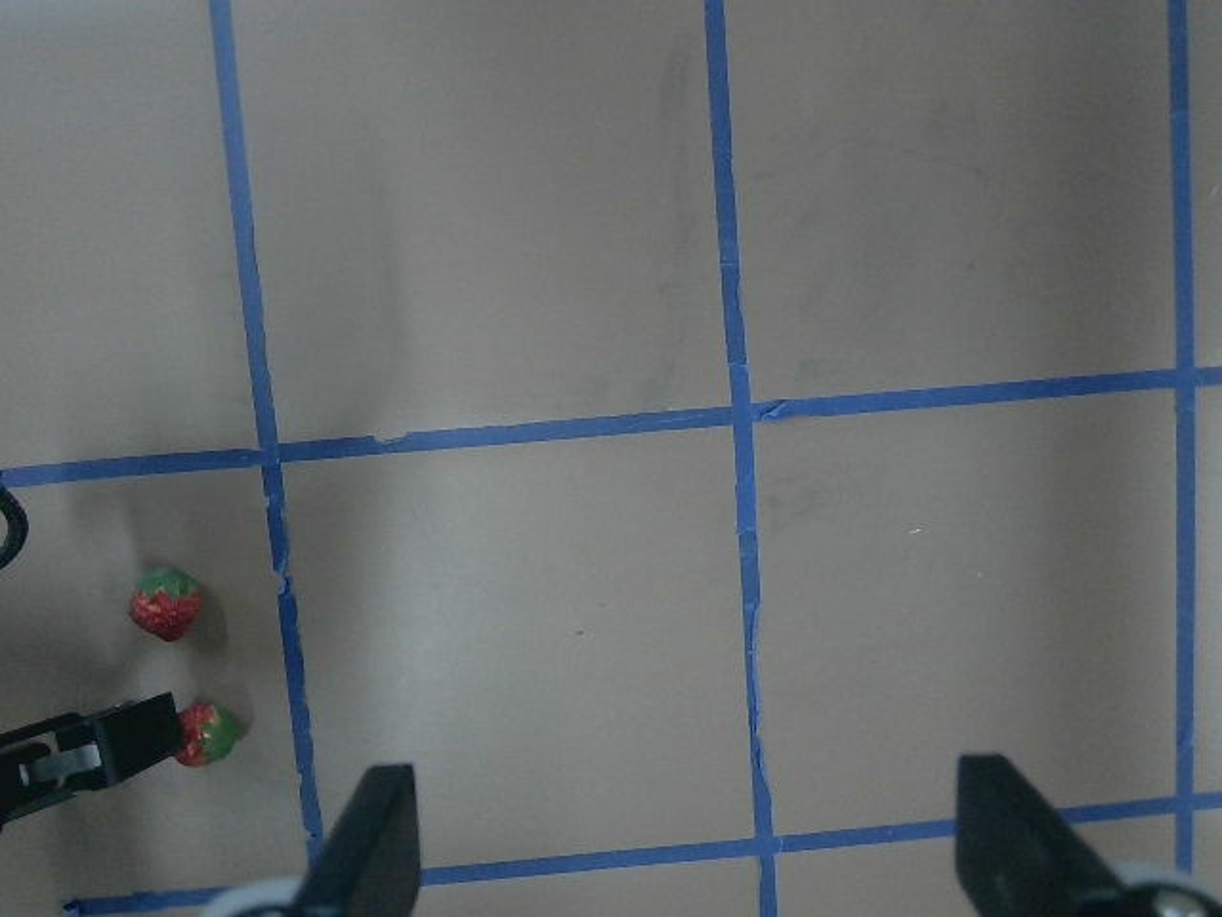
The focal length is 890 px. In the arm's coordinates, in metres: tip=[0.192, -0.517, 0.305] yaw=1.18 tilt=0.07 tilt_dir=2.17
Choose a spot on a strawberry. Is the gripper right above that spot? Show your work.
Strawberry: pixel (167, 600)
Going straight down, the gripper lands at: (620, 547)
Gap right in the image ≈ -0.222 m
Gap up in the image ≈ -0.017 m
Image right, in the arm's axes = (cos(yaw), sin(yaw)) = (cos(1.18), sin(1.18)) = (0.381, 0.925)
Image up, in the arm's axes = (-sin(yaw), cos(yaw)) = (-0.925, 0.381)
Move = gap right · image right + gap up · image up = -0.222 · (0.381, 0.925) + (-0.017) · (-0.925, 0.381) = (-0.069, -0.212) m
New position = tip + move = (0.192, -0.517) + (-0.069, -0.212) = (0.123, -0.729) m
Length of the move = √((-0.069)² + (-0.212)²) = 0.223 m
Lined up (within 0.02 m)? 0.223 ≥ 0.02, so no
